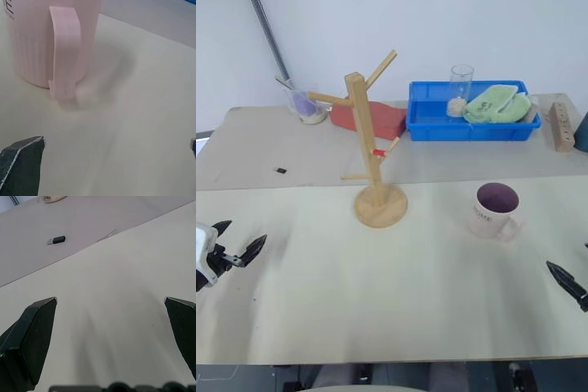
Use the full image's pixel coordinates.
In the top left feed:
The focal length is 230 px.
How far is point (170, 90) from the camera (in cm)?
23.9
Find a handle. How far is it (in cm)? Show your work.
Pixel: (64, 50)
Endpoints: (53, 53), (80, 54)
Size in the image = √((80 - 53)² + (54 - 53)²) = 27 px
Actual size ≈ 1.8 cm
Depth = focal length · actual size / size in the image = 230 · 1.8 / 27 = 15.3 cm
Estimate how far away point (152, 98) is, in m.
0.228
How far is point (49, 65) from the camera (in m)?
0.185
